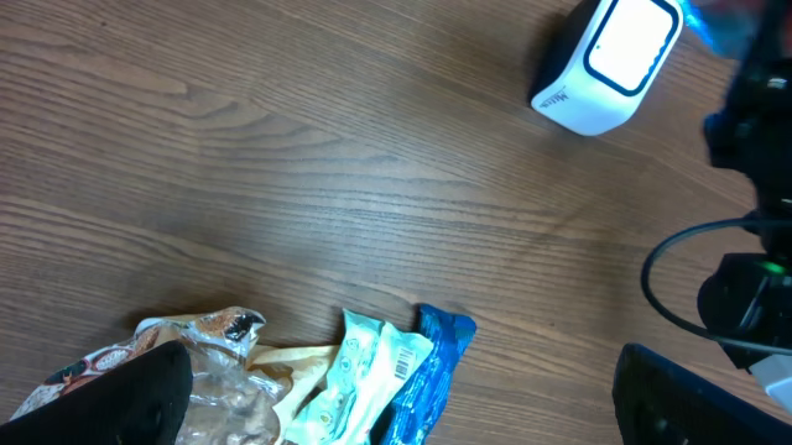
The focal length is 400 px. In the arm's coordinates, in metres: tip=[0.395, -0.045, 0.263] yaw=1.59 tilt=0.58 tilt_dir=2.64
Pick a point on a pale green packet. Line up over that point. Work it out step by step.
Pale green packet: pixel (384, 352)
Spot straight below the gripper: (299, 271)
Offset right in the picture ≈ 0.064 m
Offset up in the picture ≈ -0.063 m
Picture right, in the arm's axes = (cos(yaw), sin(yaw)) = (cos(1.59), sin(1.59)) = (-0.019, 1.000)
Picture up, in the arm's axes = (-sin(yaw), cos(yaw)) = (-1.000, -0.019)
Move = offset right * picture right + offset up * picture up = 0.064 * (-0.019, 1.000) + (-0.063) * (-1.000, -0.019) = (0.062, 0.065) m
Target = tip + move = (0.395, -0.045) + (0.062, 0.065) = (0.457, 0.020) m
Distance to move = sqrt(0.062^2 + 0.065^2) = 0.090 m
Lined up already (within 0.02 m)? 0.090 >= 0.02, so no
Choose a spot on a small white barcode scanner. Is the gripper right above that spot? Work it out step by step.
Small white barcode scanner: pixel (614, 38)
Spot straight below the gripper: (299, 271)
Offset right in the picture ≈ 0.269 m
Offset up in the picture ≈ 0.215 m
Picture right, in the arm's axes = (cos(yaw), sin(yaw)) = (cos(1.59), sin(1.59)) = (-0.019, 1.000)
Picture up, in the arm's axes = (-sin(yaw), cos(yaw)) = (-1.000, -0.019)
Move = offset right * picture right + offset up * picture up = 0.269 * (-0.019, 1.000) + 0.215 * (-1.000, -0.019) = (-0.220, 0.265) m
Target = tip + move = (0.395, -0.045) + (-0.220, 0.265) = (0.175, 0.220) m
Distance to move = sqrt((-0.220)^2 + 0.265^2) = 0.344 m
Lined up (within 0.02 m)? 0.344 >= 0.02, so no
